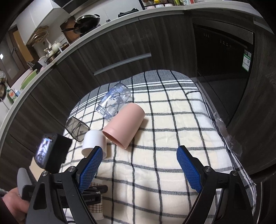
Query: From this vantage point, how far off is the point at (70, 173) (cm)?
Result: 6.4
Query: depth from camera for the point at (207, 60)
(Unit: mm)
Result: 581
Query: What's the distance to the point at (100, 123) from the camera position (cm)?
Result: 36.7
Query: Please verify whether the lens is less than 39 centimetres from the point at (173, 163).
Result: Yes.
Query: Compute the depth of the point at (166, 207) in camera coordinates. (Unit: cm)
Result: 15.3
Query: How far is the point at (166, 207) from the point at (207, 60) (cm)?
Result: 86.5
